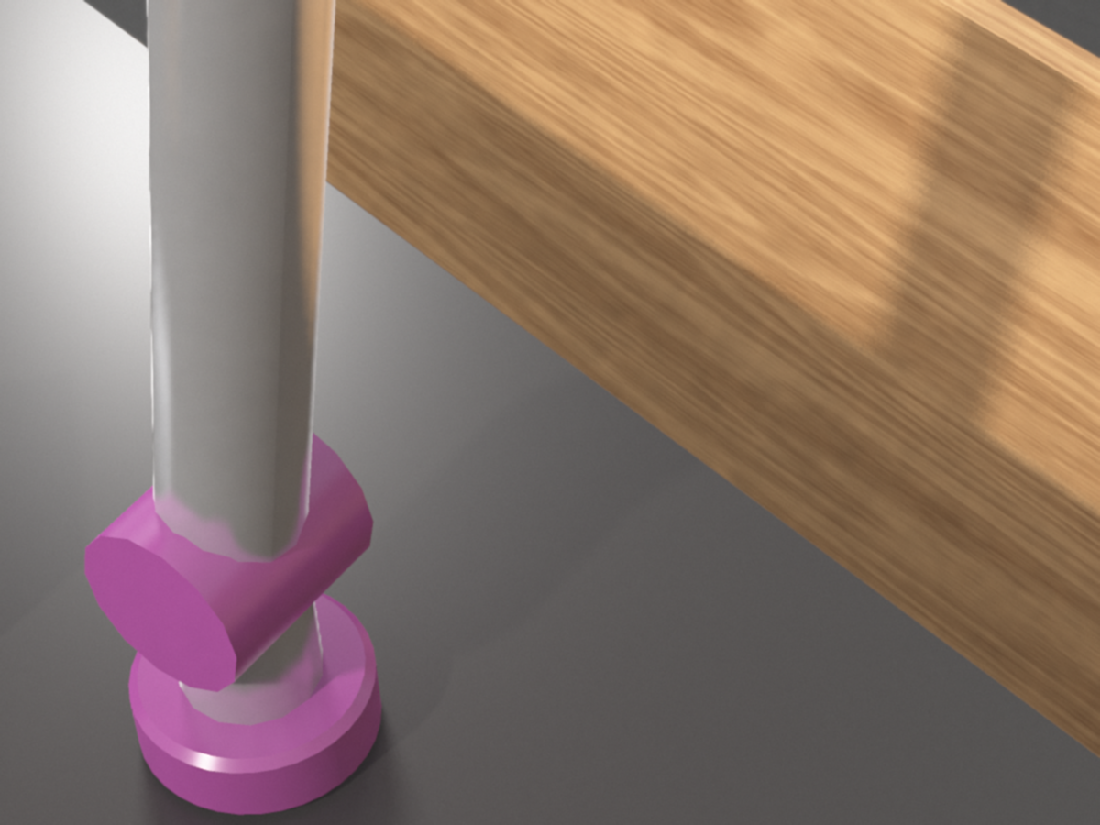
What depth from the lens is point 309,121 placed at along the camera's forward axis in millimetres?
969

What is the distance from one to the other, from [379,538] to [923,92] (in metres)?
0.350

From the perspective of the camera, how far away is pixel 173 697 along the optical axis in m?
1.223

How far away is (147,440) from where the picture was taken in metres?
1.374

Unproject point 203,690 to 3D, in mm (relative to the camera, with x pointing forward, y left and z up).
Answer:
(1203, 137, -111)

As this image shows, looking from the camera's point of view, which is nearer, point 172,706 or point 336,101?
point 172,706

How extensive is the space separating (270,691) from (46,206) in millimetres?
383

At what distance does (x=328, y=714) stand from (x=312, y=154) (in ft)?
1.011

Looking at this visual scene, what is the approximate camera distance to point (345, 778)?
4.030 feet

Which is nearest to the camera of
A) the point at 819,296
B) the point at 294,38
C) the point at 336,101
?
the point at 294,38

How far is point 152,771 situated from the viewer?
1.235 m

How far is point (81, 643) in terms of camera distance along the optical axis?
1291 millimetres

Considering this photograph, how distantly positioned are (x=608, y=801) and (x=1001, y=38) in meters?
0.408

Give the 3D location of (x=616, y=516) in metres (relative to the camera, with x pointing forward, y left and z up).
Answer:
(1.329, -0.029, -0.046)

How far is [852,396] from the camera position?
1.636 meters

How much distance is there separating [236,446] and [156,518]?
0.243 feet

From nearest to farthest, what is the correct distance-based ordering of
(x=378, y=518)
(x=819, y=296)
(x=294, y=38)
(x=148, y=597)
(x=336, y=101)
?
(x=294, y=38), (x=148, y=597), (x=378, y=518), (x=819, y=296), (x=336, y=101)

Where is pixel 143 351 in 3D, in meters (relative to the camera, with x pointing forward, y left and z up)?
(1.414, 0.190, 0.028)

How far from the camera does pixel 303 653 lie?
3.940ft

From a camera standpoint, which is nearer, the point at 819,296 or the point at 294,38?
the point at 294,38

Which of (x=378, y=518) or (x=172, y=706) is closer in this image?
(x=172, y=706)

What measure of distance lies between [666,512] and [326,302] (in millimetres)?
211

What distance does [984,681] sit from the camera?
1255 mm
